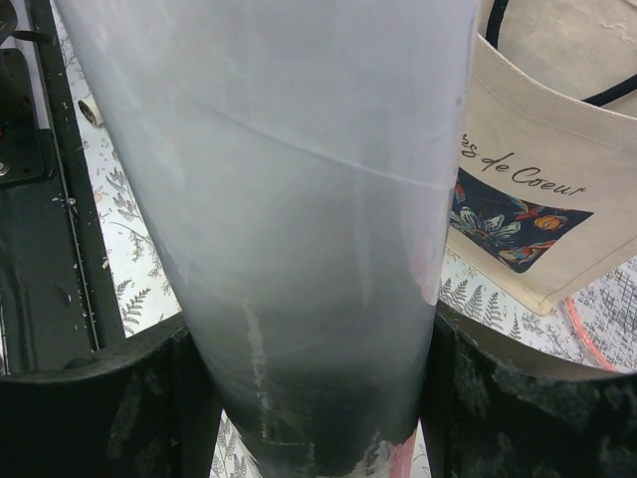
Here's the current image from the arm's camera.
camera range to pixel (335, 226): 0.063 m
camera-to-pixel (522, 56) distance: 0.406 m
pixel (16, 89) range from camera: 0.409 m
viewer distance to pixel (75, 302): 0.340 m
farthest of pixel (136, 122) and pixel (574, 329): Pixel (574, 329)
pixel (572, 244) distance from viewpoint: 0.356 m
